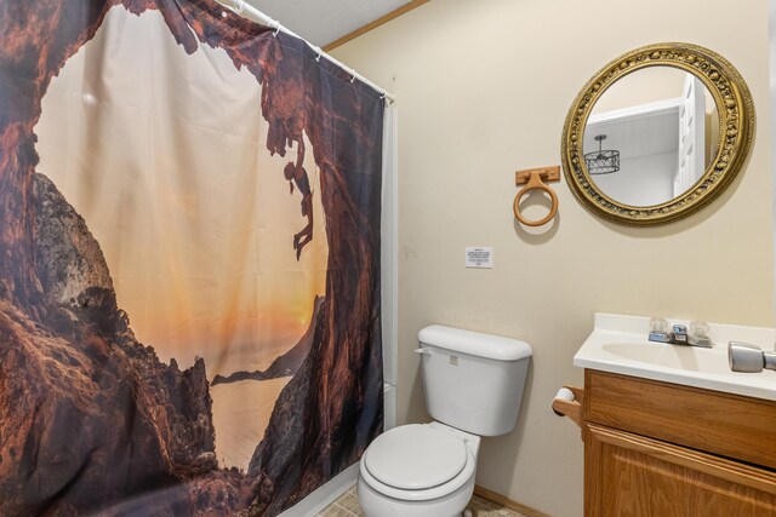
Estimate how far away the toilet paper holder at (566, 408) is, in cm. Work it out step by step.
Edge pixels: (578, 387), (578, 427)
Physical size ≈ 11.8 cm
Apparent size = 427 − 387 = 40 px
Focal length ≈ 360 px
Depth = focal length × physical size / apparent size = 360 × 11.8 / 40 = 106.2 cm
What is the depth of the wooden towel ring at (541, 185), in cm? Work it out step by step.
Edge pixels: (536, 168), (536, 227)
Physical size ≈ 23.8 cm
Apparent size = 227 − 168 = 59 px
Depth = focal length × physical size / apparent size = 360 × 23.8 / 59 = 145.2 cm
